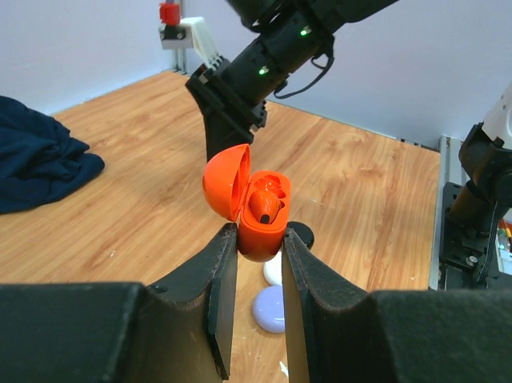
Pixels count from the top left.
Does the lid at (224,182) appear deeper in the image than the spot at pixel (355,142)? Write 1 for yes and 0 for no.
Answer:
0
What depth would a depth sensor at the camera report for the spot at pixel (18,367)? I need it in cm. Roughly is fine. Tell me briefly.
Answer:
Looks like 3 cm.
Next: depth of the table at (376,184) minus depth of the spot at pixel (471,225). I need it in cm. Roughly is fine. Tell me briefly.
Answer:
Around 10 cm, I think.
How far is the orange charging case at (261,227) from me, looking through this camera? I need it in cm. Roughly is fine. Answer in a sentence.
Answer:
The camera is 13 cm from the orange charging case at (261,227).
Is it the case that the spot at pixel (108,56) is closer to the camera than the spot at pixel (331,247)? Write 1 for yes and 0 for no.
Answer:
0
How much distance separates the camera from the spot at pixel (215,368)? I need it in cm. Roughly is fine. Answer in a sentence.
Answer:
That's 8 cm.
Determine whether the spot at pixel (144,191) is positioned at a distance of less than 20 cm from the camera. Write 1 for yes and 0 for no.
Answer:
0
